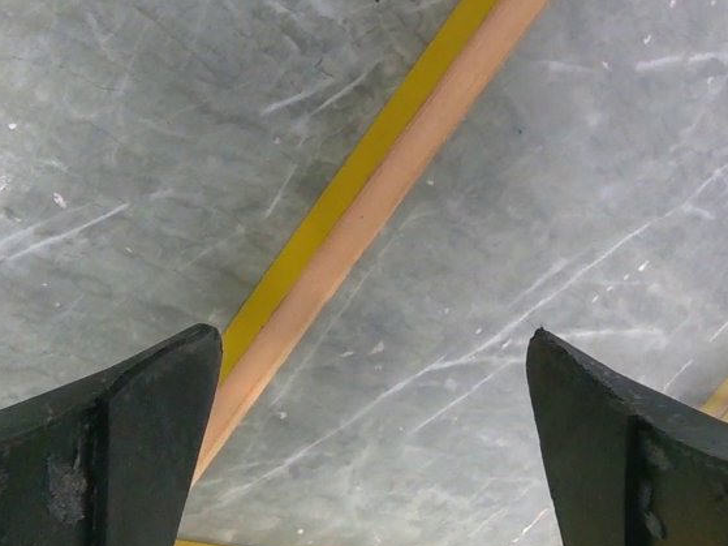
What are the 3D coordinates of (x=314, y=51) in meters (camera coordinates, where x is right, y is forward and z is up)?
(-0.015, 0.170, 0.067)

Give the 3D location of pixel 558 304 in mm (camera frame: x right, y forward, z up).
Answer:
(92, 262, -15)

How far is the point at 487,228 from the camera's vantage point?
0.741ft

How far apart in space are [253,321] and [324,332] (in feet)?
0.098

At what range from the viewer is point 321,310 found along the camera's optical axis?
0.212 m

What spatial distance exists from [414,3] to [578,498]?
148 millimetres

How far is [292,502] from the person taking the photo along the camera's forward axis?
0.831 feet

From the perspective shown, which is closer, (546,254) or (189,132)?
(189,132)

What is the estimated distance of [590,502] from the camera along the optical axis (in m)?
0.098

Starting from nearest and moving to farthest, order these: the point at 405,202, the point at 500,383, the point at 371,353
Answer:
the point at 405,202 → the point at 371,353 → the point at 500,383

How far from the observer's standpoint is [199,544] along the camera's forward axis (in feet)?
0.797

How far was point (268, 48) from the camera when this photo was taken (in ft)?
0.543

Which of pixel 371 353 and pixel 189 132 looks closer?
pixel 189 132

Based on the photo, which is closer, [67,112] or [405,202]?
[67,112]

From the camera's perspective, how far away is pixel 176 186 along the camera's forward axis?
17.3 centimetres

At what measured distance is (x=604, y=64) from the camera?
0.211 meters

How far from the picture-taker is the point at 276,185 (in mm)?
185

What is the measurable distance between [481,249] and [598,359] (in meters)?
0.114

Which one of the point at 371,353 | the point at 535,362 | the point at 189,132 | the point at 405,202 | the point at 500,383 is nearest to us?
the point at 535,362

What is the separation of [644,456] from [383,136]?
0.451 ft

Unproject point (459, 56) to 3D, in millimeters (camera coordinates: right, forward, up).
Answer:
(32, 185, 72)

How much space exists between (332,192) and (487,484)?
7.84 inches

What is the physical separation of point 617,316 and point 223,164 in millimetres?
213
